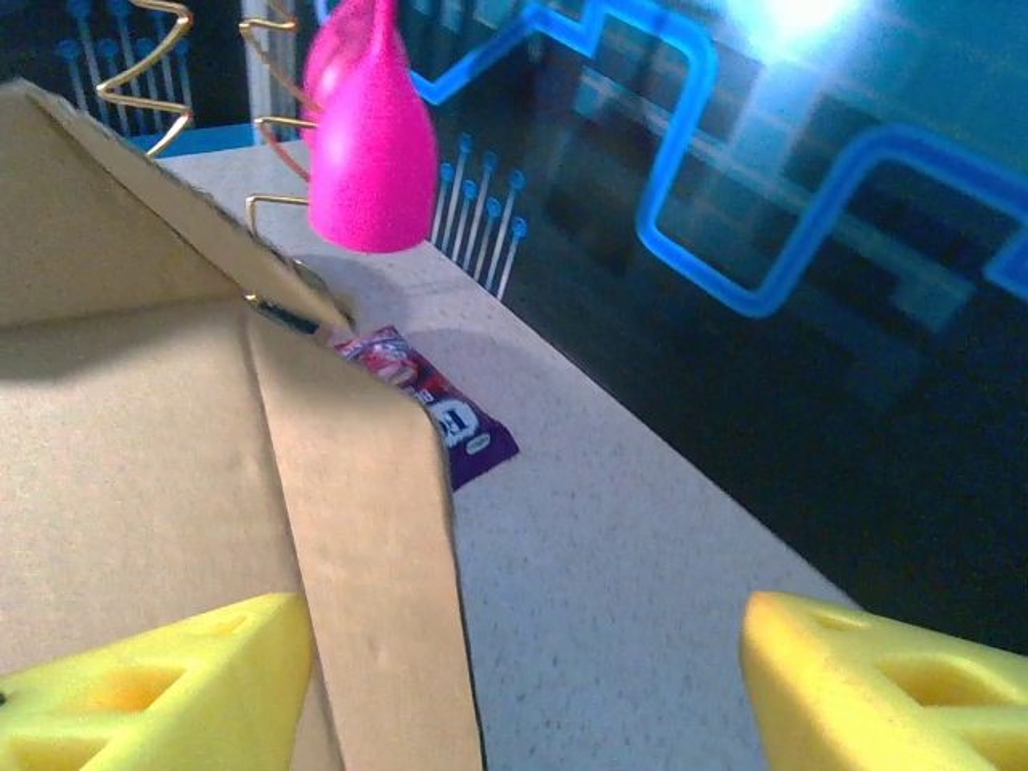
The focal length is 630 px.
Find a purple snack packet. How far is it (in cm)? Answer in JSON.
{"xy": [479, 442], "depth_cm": 48.1}
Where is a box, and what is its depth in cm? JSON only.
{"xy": [201, 461], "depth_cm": 14.9}
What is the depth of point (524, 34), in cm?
50.8
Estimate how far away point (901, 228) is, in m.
0.365
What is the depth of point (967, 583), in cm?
40.8
